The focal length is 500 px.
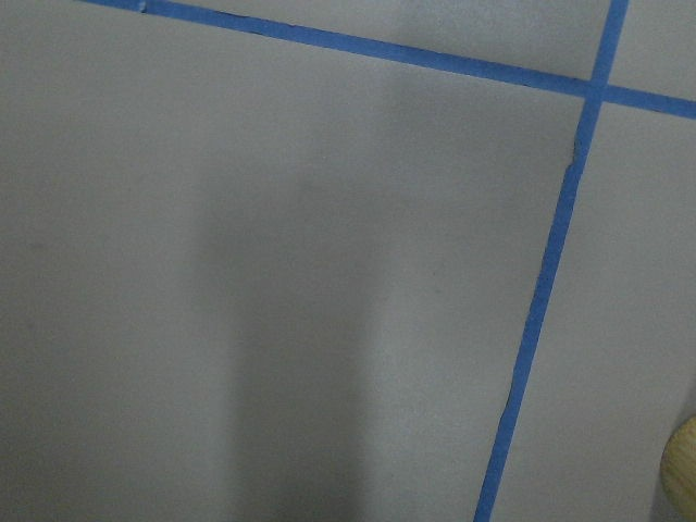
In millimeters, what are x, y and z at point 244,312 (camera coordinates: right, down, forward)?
(-69, 35, 330)

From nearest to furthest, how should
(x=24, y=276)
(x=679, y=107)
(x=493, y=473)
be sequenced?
(x=679, y=107)
(x=493, y=473)
(x=24, y=276)

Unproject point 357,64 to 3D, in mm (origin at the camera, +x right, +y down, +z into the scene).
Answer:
(5, -120, 310)

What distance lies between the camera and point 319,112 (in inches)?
12.38

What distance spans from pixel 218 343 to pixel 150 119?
0.153m

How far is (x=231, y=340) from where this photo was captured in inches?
13.08

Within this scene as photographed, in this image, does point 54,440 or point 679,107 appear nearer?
point 679,107

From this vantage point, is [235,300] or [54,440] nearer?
[235,300]

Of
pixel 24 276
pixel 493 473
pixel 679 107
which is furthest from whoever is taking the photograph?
pixel 24 276

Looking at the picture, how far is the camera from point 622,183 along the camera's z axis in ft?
0.984

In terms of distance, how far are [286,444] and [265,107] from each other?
22.0 cm

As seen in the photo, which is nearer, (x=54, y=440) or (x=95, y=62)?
(x=95, y=62)

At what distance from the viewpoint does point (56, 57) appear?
33.0 centimetres

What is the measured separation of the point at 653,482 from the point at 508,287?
5.98 inches

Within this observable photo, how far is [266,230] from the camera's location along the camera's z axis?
1.062ft

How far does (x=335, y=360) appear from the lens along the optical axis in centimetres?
32.6

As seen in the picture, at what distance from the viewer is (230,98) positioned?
12.58 inches

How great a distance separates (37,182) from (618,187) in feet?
1.223

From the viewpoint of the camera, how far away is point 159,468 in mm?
345

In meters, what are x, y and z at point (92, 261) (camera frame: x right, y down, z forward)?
(-0.172, 0.001, 0.338)

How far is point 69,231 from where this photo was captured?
0.338 meters

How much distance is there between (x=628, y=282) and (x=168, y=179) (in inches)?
11.62

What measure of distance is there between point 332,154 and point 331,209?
0.112ft
